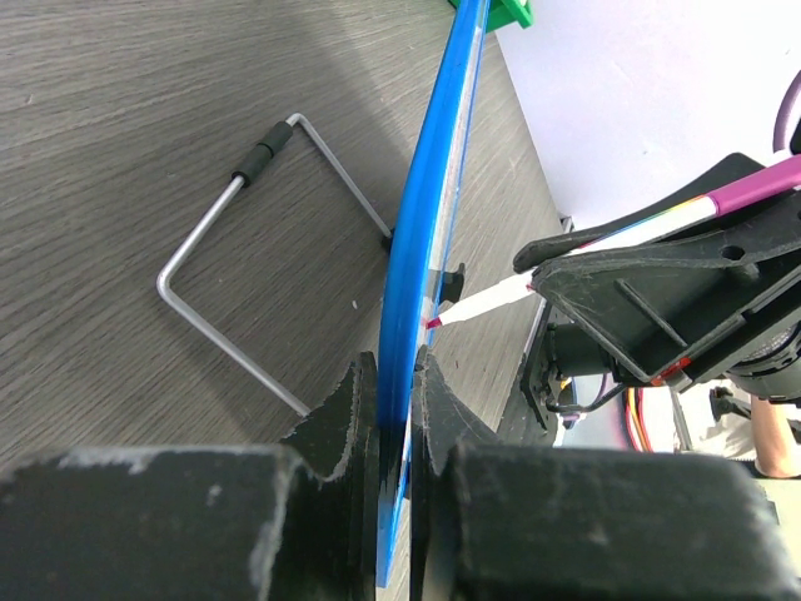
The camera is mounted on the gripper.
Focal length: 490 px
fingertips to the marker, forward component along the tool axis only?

8.8cm

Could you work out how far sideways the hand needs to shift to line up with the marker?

16.2cm right

